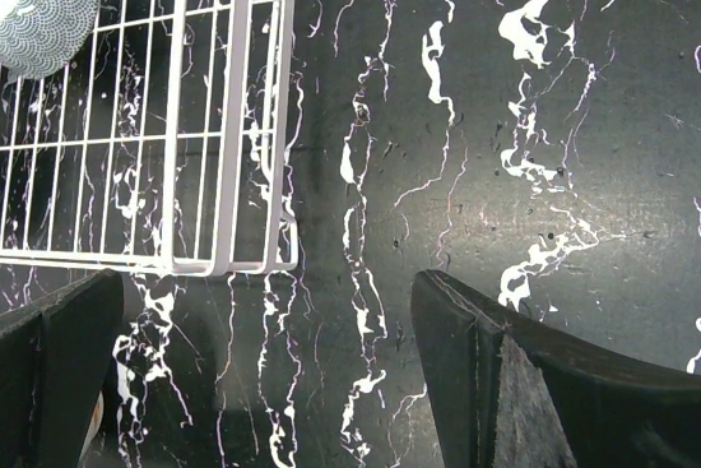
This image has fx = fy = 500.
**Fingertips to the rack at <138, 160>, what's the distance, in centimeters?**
28.1 centimeters in a straight line.

